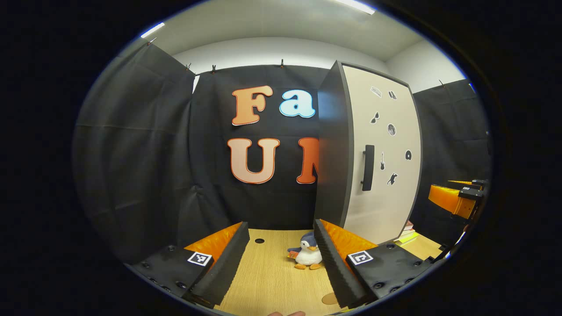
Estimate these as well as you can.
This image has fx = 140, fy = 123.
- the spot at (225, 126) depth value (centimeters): 84.5
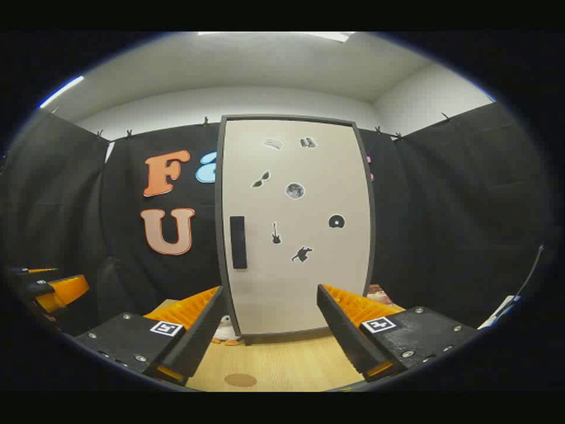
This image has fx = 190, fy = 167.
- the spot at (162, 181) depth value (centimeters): 99.3
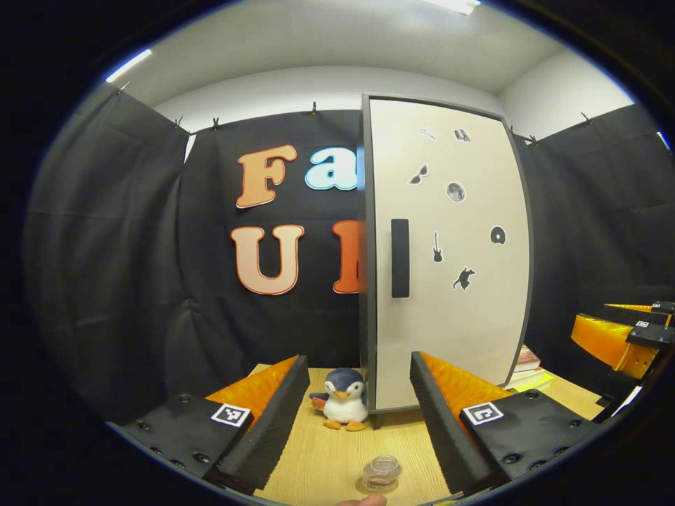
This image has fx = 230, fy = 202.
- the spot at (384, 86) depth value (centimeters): 99.4
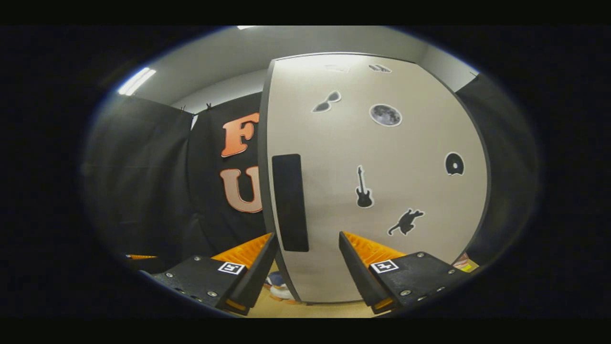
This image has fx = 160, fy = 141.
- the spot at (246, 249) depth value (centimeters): 10.4
